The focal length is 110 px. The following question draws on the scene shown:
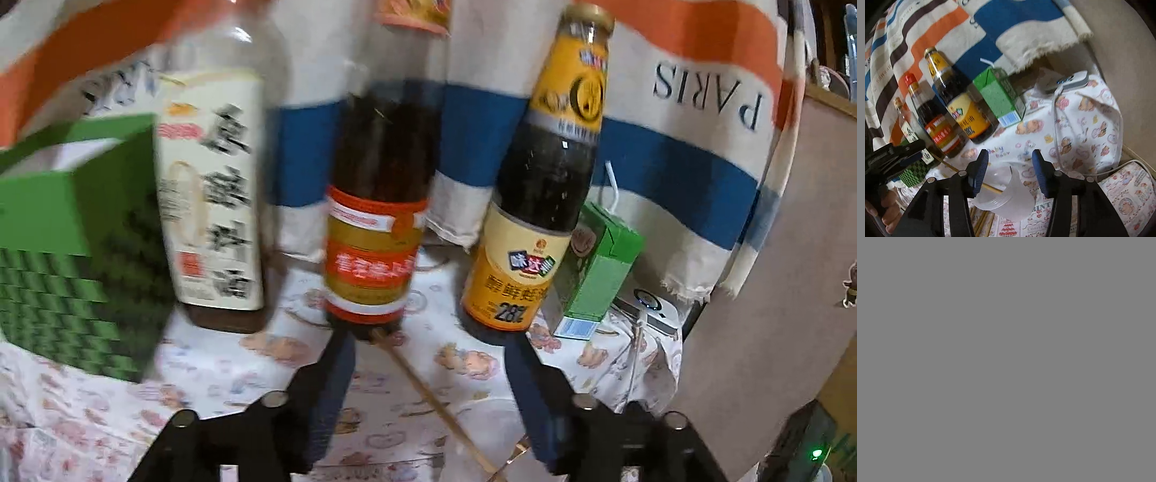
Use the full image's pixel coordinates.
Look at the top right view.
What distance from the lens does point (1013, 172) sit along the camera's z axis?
164 millimetres

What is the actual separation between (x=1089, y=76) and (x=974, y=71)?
0.249 m

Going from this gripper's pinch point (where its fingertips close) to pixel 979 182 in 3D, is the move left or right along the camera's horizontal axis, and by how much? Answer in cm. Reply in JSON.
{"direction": "left", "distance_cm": 2.6}

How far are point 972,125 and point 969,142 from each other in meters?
0.089

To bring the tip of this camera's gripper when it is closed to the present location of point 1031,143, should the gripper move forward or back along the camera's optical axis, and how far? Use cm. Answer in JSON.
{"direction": "forward", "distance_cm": 6.8}

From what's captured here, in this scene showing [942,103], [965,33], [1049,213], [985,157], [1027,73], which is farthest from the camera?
[1027,73]

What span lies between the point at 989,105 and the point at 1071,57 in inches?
8.39

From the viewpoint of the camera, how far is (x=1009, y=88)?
204mm

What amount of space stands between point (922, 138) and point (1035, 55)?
34.1 centimetres

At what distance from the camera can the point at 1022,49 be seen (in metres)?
0.116

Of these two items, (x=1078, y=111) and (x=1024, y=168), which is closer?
(x=1078, y=111)

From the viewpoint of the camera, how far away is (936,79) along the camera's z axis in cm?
17.6

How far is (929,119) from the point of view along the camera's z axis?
21.8 cm

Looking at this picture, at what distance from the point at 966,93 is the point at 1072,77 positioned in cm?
20.7

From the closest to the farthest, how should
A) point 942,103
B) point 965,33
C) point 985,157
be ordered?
1. point 985,157
2. point 965,33
3. point 942,103

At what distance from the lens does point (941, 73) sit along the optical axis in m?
0.173

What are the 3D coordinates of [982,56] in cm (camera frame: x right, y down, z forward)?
(-6.2, -14.5, 20.8)

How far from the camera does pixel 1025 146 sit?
0.199 m

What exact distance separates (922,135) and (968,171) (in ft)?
0.933

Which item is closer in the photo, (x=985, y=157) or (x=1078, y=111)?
(x=985, y=157)

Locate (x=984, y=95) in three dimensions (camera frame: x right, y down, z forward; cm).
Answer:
(-4.6, -4.8, 18.8)

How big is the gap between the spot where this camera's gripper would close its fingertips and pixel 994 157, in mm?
90

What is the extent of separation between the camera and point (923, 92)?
0.715 ft

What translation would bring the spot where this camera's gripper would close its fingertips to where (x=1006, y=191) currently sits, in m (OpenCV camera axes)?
(-0.007, 0.059, 0.006)

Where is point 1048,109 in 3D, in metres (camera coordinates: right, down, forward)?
(0.065, -0.024, 0.184)

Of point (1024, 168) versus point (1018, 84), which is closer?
point (1024, 168)

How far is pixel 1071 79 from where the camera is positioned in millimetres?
176
